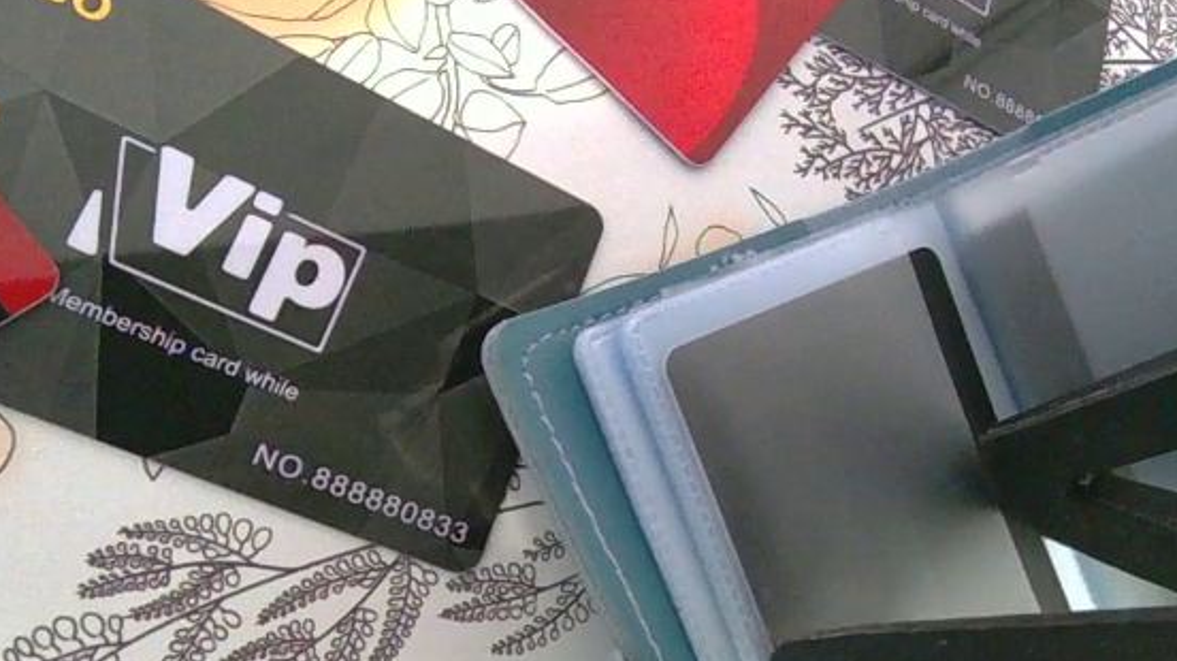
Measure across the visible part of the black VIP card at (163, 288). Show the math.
Real size ≈ 5.4 cm
Edge pixels: (105, 442), (259, 35)
Size in the image = sqrt((259 - 105)^2 + (442 - 35)^2) = 435 px
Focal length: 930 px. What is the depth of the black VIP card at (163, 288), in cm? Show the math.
Distance from the camera = focal length * real size / size in the image = 930 * 5.4 / 435 = 11.5 cm
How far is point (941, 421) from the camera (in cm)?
13.8
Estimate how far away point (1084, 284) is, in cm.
13.8
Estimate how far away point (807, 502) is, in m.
0.125
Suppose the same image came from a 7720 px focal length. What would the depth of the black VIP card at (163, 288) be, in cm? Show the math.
Distance from the camera = focal length * real size / size in the image = 7720 * 5.4 / 435 = 95.8 cm
